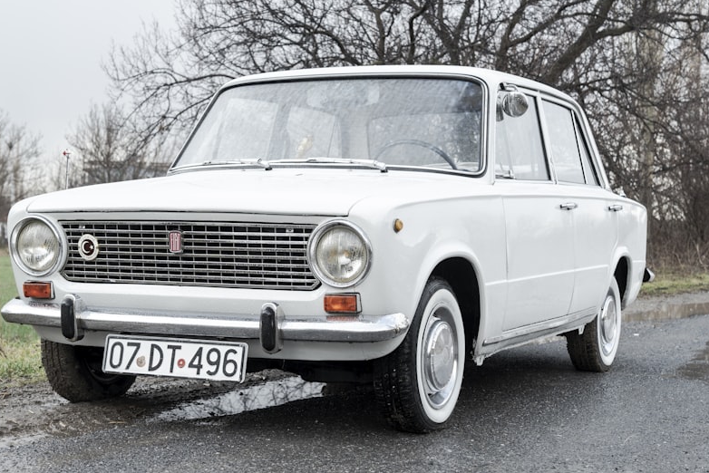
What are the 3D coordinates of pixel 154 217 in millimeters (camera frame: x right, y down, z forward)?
(-882, -82, 4167)

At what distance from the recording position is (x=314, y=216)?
3906mm

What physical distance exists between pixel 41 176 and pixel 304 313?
53721 mm

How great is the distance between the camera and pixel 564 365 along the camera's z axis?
22.7 feet

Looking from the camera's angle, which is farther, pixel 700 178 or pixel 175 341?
pixel 700 178

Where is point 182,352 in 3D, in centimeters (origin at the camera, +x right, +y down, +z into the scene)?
(-75, 51, 411)

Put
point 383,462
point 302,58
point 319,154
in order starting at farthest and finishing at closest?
point 302,58, point 319,154, point 383,462

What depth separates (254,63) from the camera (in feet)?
50.6

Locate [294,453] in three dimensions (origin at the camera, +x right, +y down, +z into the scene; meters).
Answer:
(-0.25, 0.91, 3.99)

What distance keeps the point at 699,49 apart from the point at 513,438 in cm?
1376

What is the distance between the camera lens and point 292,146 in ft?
16.9

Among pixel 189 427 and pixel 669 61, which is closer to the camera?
pixel 189 427

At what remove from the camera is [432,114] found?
513 cm

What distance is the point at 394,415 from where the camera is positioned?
14.0ft

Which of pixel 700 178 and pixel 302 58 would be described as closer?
pixel 302 58

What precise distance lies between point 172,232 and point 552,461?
6.20 feet

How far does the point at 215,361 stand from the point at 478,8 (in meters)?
11.6

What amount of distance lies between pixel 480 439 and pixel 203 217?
5.31 feet

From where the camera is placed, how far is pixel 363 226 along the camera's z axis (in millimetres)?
3866

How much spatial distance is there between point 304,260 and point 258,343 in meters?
0.41

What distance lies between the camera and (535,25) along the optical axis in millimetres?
15300

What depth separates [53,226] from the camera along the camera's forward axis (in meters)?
4.38

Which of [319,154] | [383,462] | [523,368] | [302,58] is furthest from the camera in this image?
[302,58]
